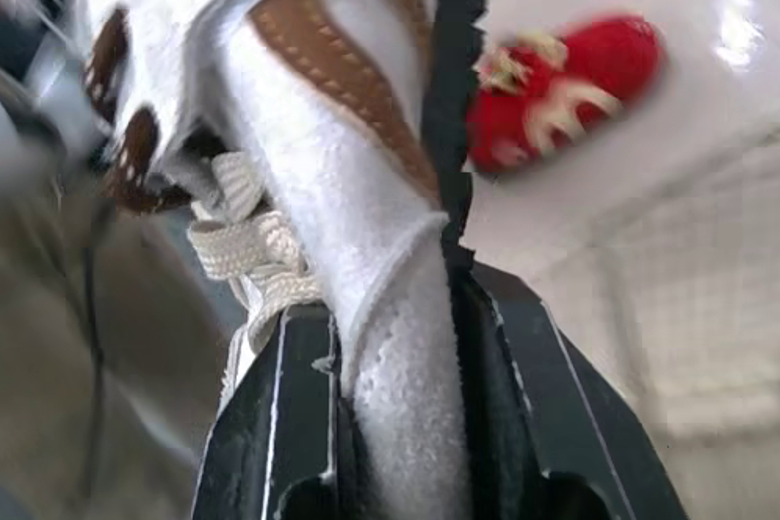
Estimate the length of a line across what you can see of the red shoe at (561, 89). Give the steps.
Real span: about 7.0 cm
Endpoints: (543, 36), (579, 138)
Span in pixels = sqrt((579 - 543)^2 + (138 - 36)^2) = 108 px
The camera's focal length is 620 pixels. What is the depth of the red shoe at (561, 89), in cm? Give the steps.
Distance from the camera = focal length * real span / span in pixels = 620 * 7.0 / 108 = 40.2 cm
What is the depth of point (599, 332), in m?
0.303
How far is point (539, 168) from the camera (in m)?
0.398
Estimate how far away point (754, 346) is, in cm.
27.3
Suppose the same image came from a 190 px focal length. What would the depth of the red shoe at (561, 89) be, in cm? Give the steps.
Distance from the camera = focal length * real span / span in pixels = 190 * 7.0 / 108 = 12.3 cm
